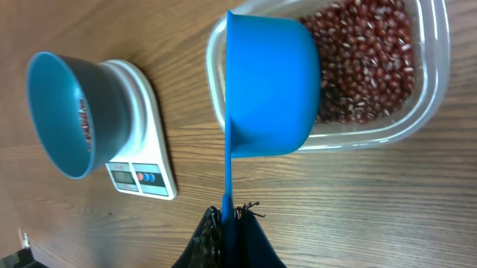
The left/right displacement of the bowl located at (78, 77) relative to the tool tip is 18.0 centimeters left.
For the fingertips to be even with the bowl located at (78, 77), the arm must advance 19.9 centimeters.
Centering the tool tip on the white scale located at (139, 171) calls for a sideways translation of 15.7 centimeters left.
The remaining forward travel before the fingers are even with the white scale located at (139, 171) is 25.3 centimeters.
